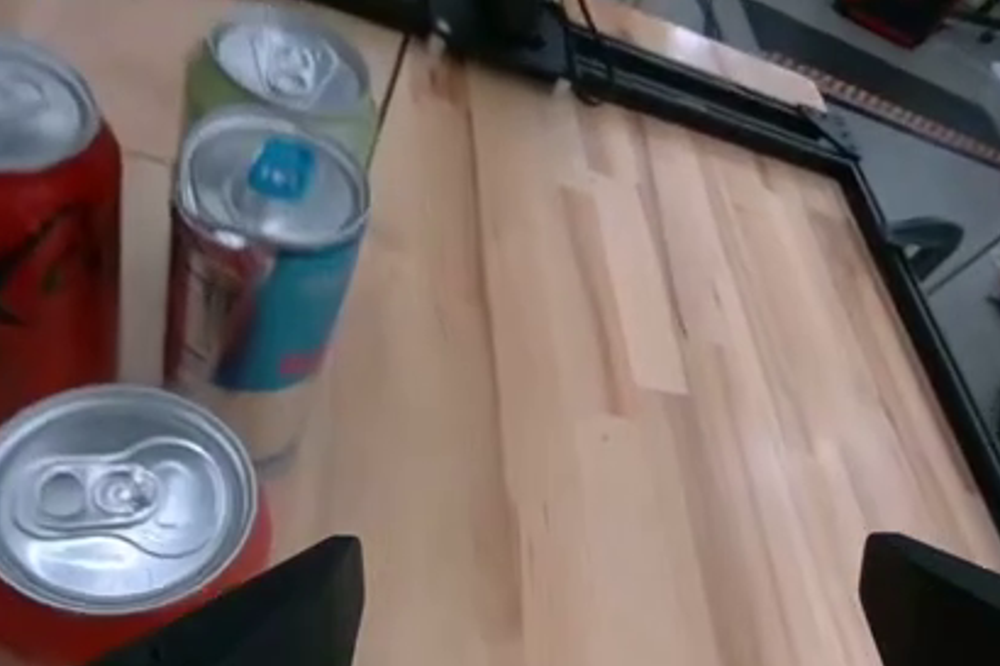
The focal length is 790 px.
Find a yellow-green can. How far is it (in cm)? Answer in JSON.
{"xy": [274, 59], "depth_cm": 26.3}
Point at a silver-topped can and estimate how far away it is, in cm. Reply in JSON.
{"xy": [106, 530], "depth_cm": 16.2}
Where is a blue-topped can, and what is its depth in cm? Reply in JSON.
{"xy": [269, 179], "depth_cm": 21.8}
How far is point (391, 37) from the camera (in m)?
0.593
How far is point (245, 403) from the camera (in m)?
0.261
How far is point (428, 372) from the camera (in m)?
0.434
